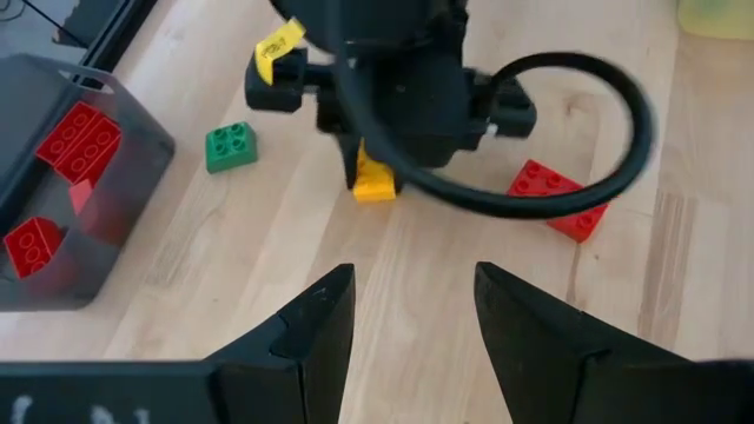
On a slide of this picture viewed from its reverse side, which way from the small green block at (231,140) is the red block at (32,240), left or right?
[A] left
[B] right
B
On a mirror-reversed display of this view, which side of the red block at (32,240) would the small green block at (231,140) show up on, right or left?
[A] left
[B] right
A
